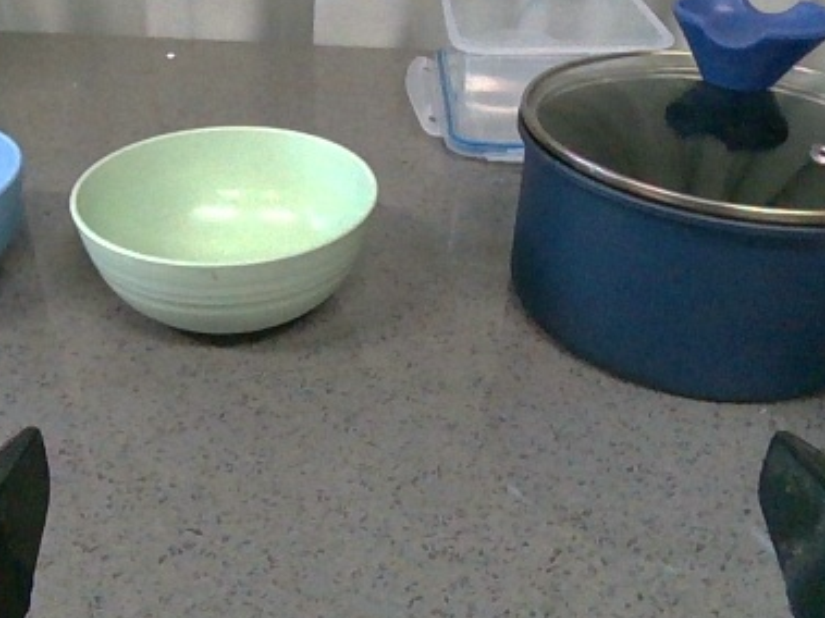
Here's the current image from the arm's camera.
From the jaws, how far left or right is the dark blue pot at (725, 225)? No need to be exact.
=> Right: 131 mm
From the jaws, how far left or right is the green bowl at (223, 225)? No need to be exact.
=> Left: 56 mm
What is the depth gap between the gripper fingertips and the green bowl at (223, 225), along the approach direction only? No need to be exact.
=> 309 mm
